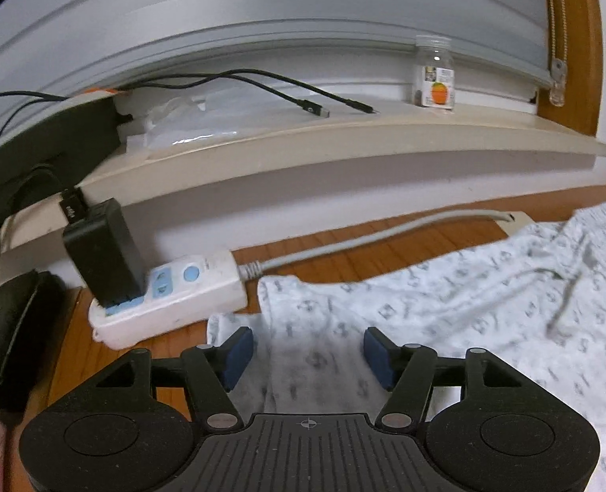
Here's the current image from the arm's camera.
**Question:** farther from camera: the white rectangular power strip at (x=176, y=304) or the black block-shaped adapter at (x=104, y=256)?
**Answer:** white rectangular power strip

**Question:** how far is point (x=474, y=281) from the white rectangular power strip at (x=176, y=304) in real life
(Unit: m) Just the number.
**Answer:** 0.215

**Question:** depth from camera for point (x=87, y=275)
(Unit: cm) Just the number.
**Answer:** 15.6

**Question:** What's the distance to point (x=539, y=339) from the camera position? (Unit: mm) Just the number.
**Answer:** 144

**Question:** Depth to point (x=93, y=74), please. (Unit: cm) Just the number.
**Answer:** 19.0

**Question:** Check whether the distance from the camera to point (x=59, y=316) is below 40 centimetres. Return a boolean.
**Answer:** True

